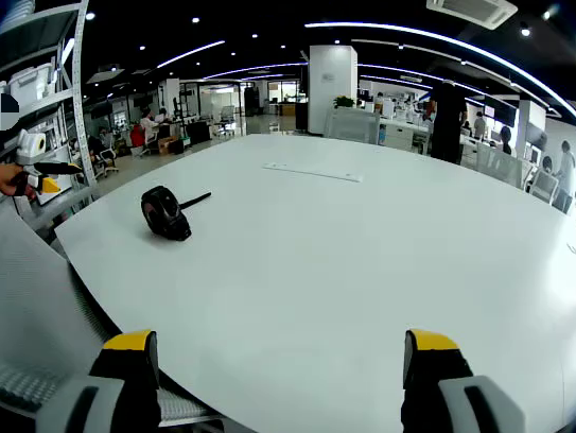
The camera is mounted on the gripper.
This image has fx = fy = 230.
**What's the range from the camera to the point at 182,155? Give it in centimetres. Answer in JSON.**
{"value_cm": 381.3}

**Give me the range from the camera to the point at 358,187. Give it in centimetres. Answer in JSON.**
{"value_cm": 54.6}

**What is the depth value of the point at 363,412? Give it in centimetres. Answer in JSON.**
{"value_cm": 12.9}

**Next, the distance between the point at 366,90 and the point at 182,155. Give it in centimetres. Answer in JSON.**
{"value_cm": 512.2}

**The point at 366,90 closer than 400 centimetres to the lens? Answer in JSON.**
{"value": false}

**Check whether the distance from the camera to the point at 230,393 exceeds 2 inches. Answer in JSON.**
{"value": true}

